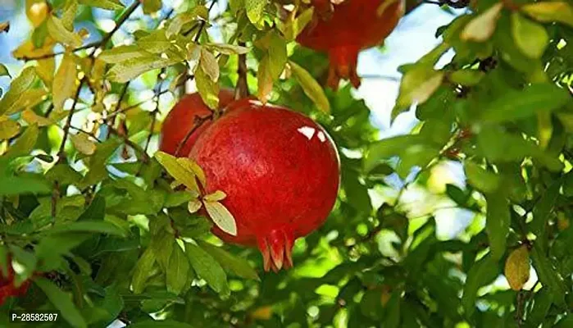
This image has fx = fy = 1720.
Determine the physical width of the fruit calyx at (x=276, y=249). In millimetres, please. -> From the image, the width of the fruit calyx at (x=276, y=249) is estimated at 20 millimetres.
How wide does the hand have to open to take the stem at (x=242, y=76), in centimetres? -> From the image, the width of the stem at (x=242, y=76) is estimated at 0.5 centimetres.
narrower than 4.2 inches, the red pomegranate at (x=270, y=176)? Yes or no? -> yes
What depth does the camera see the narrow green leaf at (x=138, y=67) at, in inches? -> The narrow green leaf at (x=138, y=67) lies at roughly 40.4 inches from the camera.
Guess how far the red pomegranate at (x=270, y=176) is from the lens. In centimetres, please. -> In camera coordinates, the red pomegranate at (x=270, y=176) has a depth of 101.3 centimetres.
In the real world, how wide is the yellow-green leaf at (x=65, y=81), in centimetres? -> The physical width of the yellow-green leaf at (x=65, y=81) comes out to 1.5 centimetres.
